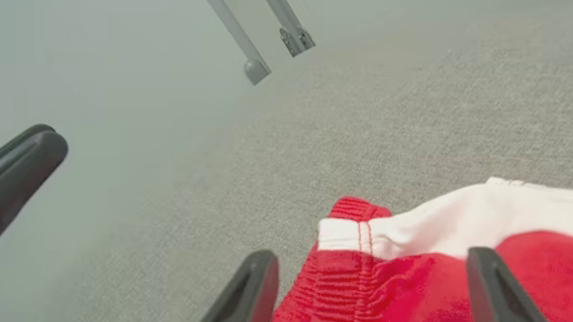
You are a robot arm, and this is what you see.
Q1. Does the point at 340,109 appear deeper in the image than the point at 251,83?
a. No b. Yes
A1. a. No

Q2. Depth estimate for the point at 454,82, please.
a. 0.153 metres b. 0.297 metres
A2. b. 0.297 metres

Q3. what is distance between the point at 251,83 and the point at 454,82
a. 0.824 metres b. 0.471 metres
A3. a. 0.824 metres

Q4. Quick one: depth of the point at 504,137?
a. 0.363 metres b. 0.584 metres c. 0.225 metres
A4. c. 0.225 metres

Q5. So how far away from us is the point at 131,64 in this picture?
a. 0.923 metres b. 1.575 metres
A5. a. 0.923 metres

Q6. Report the depth value at the point at 88,120.
a. 0.873 metres b. 0.539 metres
A6. a. 0.873 metres

